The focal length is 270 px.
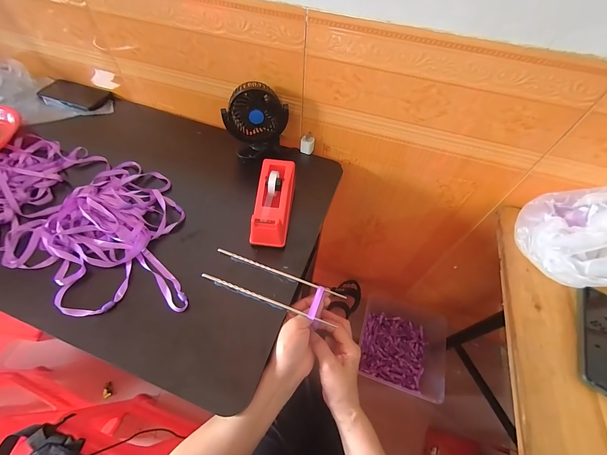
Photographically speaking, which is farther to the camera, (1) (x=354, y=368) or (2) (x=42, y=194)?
(2) (x=42, y=194)

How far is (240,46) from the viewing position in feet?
1.673

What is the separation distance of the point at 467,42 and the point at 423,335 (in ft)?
3.470

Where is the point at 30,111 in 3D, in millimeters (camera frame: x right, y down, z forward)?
(-675, -286, 666)

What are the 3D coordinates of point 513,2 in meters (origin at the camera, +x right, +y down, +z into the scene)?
(0.273, -0.291, 0.349)

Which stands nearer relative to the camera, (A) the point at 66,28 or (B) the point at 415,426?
(A) the point at 66,28

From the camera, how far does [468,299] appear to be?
89.3 cm

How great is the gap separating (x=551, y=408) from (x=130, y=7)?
0.961m

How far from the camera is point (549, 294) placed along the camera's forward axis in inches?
18.35

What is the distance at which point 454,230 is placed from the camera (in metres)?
0.698

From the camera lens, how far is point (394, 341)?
1.068 metres

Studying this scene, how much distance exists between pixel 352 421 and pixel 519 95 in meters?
0.542

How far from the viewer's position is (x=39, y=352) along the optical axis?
44.19 inches

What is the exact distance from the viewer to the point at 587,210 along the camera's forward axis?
48.3cm

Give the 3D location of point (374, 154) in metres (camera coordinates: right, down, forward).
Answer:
(0.157, -0.160, 0.594)

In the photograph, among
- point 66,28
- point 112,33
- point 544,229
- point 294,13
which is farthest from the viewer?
point 66,28

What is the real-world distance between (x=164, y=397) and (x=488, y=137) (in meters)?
1.285

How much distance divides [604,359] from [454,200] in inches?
18.87

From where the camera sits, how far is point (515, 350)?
411 mm

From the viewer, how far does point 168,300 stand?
40.5cm

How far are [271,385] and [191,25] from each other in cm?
63.6

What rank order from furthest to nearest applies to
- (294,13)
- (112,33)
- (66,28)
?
1. (66,28)
2. (112,33)
3. (294,13)

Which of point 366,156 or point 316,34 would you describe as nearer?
point 316,34
